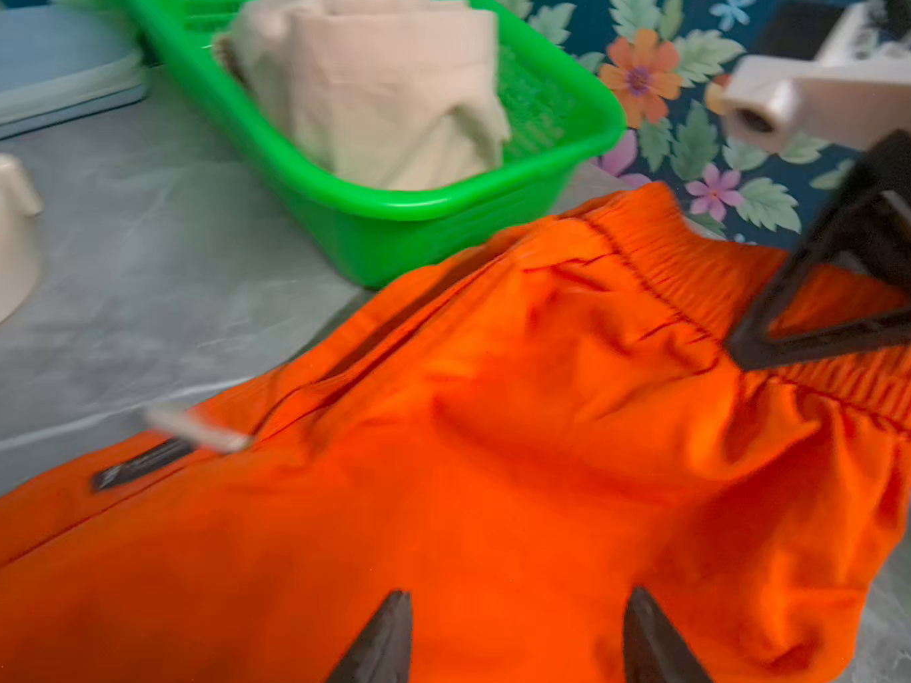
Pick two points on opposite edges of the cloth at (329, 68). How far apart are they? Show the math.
True span ~ 16.9 cm
Opposite edges: (229, 39), (507, 120)
Span in the image = sqrt((507 - 229)**2 + (120 - 39)**2) = 290 px
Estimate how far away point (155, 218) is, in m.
0.291
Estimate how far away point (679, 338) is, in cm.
19.0
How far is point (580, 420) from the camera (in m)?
0.196
